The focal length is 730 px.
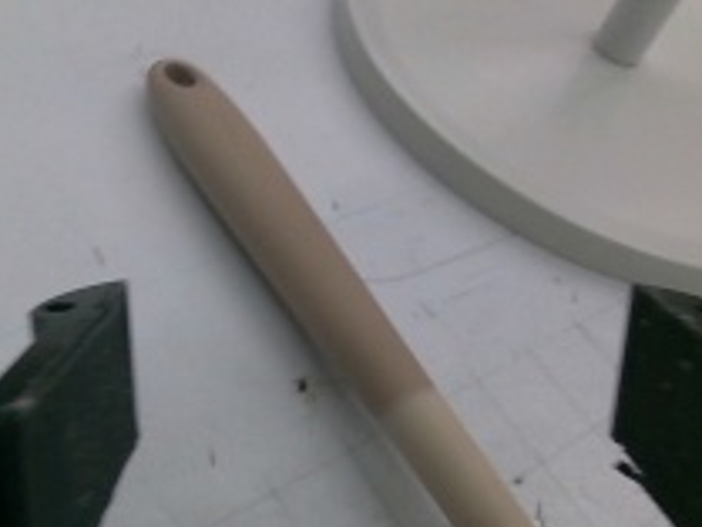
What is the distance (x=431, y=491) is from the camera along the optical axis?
0.494 ft

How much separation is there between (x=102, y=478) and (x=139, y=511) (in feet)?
0.186

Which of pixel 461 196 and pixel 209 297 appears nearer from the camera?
pixel 209 297

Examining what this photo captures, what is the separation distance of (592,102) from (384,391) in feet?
0.482

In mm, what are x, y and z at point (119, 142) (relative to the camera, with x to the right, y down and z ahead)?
(-63, -33, 197)

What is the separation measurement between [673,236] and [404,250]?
81 mm

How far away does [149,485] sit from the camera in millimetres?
141

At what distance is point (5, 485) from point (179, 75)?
16.2cm

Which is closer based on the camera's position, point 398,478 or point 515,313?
point 398,478

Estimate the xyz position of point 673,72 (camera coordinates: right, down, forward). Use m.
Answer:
(0.120, -0.071, 0.283)

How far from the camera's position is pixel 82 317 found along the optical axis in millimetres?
88

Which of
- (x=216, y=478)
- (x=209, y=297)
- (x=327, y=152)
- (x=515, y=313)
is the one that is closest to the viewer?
(x=216, y=478)

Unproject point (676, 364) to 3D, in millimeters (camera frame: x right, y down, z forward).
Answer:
(41, 13, 93)

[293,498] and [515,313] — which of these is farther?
[515,313]

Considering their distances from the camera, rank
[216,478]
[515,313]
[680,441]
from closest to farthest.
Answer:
[680,441], [216,478], [515,313]

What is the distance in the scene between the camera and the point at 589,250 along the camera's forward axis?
0.699ft

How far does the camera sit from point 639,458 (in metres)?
0.101

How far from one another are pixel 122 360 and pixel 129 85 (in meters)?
0.138

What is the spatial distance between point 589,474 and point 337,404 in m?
0.062

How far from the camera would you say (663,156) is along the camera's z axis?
0.804 feet

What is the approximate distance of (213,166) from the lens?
18.5 centimetres

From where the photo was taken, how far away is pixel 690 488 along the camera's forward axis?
0.292 feet

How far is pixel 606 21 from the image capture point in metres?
0.272
